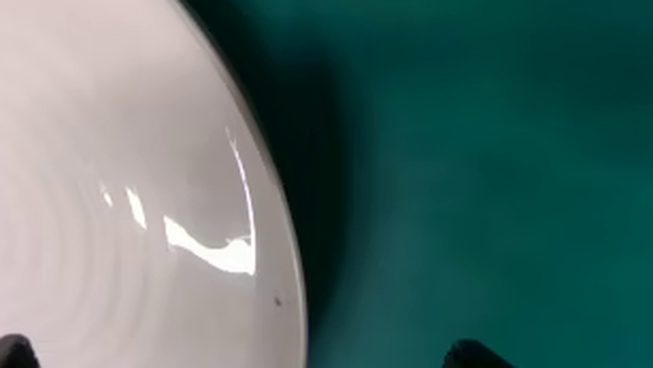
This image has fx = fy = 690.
The range from the camera to the surface at column 317, row 71 is 5 inches.
The segment joining the surface at column 88, row 209 and the surface at column 432, row 247 has a length of 3 inches.
The camera sees the surface at column 154, row 105 at a depth of 5 inches.
The estimated depth of the surface at column 313, row 249 from the camera is 6 inches.
The camera is separated from the surface at column 524, row 328 by 6 inches.
The camera sees the surface at column 254, row 258 at a depth of 6 inches.
The estimated depth of the surface at column 432, row 247 from the camera is 6 inches.
Looking through the camera, the surface at column 88, row 209 is about 6 inches away.
